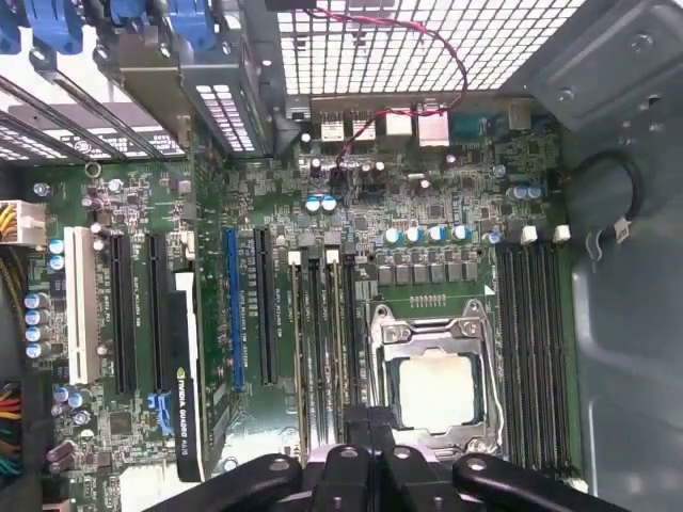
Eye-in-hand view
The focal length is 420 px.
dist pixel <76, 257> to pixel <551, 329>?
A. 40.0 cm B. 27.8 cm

B.

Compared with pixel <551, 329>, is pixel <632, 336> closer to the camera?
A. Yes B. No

A.

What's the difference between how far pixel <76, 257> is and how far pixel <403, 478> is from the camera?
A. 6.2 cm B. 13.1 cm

B.

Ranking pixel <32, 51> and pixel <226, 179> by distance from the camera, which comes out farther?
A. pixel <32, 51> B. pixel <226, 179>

B.

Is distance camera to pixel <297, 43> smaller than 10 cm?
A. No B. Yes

A.

